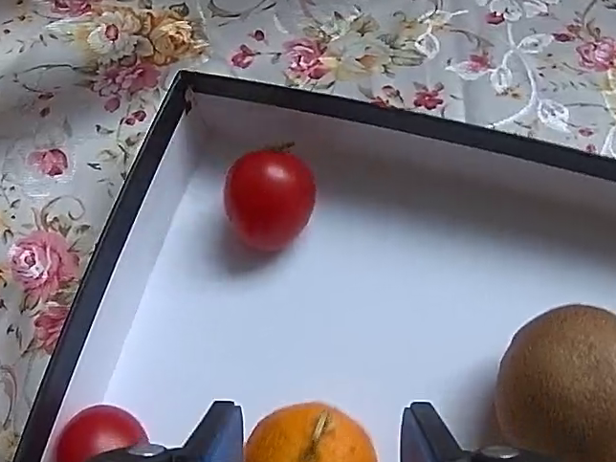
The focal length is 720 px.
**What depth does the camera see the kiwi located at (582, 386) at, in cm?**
Around 19.6 centimetres.

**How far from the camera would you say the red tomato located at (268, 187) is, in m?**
Around 0.245 metres.

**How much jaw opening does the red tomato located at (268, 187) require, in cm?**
Around 3.2 centimetres.

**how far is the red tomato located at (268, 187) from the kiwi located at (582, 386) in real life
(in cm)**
Around 12.2 centimetres.

